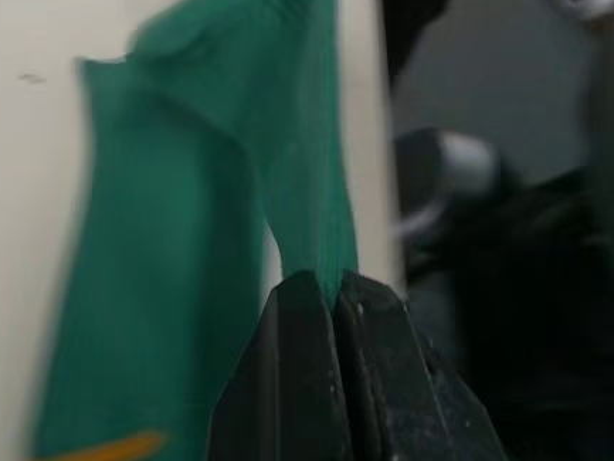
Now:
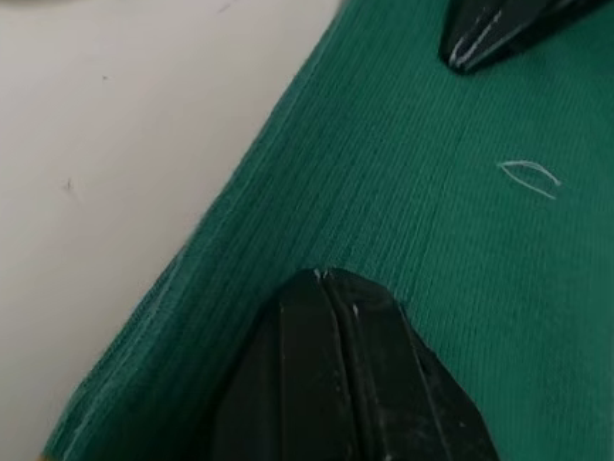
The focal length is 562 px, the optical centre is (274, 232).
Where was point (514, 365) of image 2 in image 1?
[171, 338]
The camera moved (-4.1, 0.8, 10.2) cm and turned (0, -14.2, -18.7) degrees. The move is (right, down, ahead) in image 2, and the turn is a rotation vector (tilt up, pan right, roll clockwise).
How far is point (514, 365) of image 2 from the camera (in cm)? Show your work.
Same point in image 1: (171, 338)
Lens distortion: small
With the camera's turn undone = (171, 338) rotated by (0, 14.2, 18.7) degrees = (281, 320)
Parallax in x = 281 - 514 = -233 px
Pixels from centre = 281 - 274 = 7 px
Depth = (focal length × move right - pixels from centre × move ahead) / parallax = (562 × (-4.1) - 7 × 10.2) / (-233) = (-2304.2 - 71.4) / (-233) = -2375.6 / (-233) = 10.2 cm
